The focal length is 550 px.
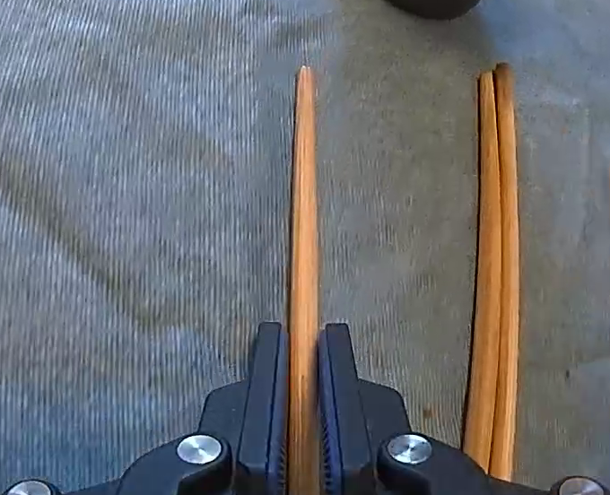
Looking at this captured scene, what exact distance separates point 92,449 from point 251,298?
0.052m

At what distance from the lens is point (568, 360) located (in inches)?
6.59

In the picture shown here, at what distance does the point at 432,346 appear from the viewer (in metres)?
0.148

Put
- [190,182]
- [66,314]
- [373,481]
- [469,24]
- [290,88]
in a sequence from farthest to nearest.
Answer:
[469,24]
[290,88]
[190,182]
[66,314]
[373,481]

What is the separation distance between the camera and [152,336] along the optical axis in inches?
4.71

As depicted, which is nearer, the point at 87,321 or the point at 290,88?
the point at 87,321

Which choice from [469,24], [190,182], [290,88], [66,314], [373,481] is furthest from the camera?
[469,24]

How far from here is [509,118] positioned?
0.619 feet

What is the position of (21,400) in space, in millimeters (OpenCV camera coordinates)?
(-60, 34, 103)

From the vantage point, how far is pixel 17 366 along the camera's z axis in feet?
0.345

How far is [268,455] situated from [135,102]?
0.317 feet

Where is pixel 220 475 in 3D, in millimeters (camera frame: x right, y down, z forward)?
(-13, 35, 78)

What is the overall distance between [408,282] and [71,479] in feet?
0.330

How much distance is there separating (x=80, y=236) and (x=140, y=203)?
0.056 ft

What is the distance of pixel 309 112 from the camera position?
15.5 centimetres

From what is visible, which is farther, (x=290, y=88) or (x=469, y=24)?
(x=469, y=24)

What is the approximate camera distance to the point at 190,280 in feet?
0.419

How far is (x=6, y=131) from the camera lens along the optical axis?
119mm

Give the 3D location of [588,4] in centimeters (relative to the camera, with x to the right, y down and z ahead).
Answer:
(16.5, -13.7, 26.6)

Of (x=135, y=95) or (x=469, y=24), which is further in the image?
(x=469, y=24)

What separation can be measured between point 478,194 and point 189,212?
0.311 feet

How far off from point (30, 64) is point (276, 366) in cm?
9.9

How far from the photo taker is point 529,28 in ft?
0.740
